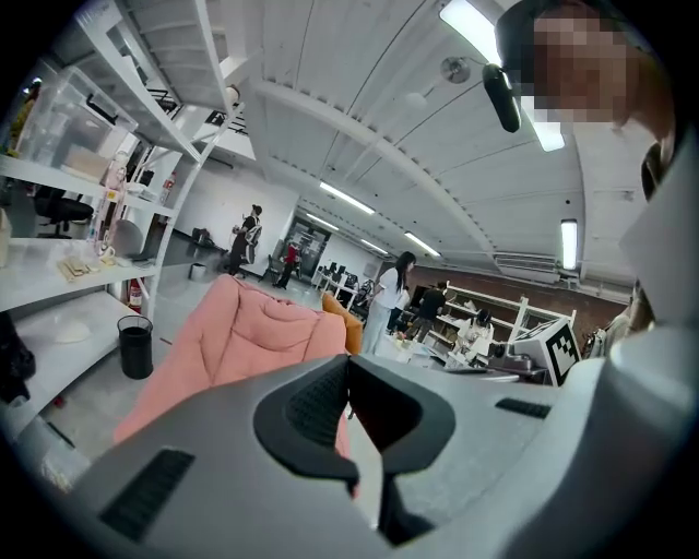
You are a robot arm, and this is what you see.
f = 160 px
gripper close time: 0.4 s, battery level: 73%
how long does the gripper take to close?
0.4 s
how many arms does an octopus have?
an octopus has eight arms.
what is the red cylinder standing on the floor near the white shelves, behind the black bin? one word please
extinguisher
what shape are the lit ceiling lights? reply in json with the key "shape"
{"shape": "long rectangle"}
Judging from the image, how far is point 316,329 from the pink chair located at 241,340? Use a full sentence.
In the real scene, point 316,329 and the pink chair located at 241,340 are separated by 0.33 metres, point to point.
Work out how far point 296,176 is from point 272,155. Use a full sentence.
In the real scene, point 296,176 and point 272,155 are separated by 0.74 metres, point to point.
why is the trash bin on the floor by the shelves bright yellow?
the bin by the shelves is actually black, not yellow.
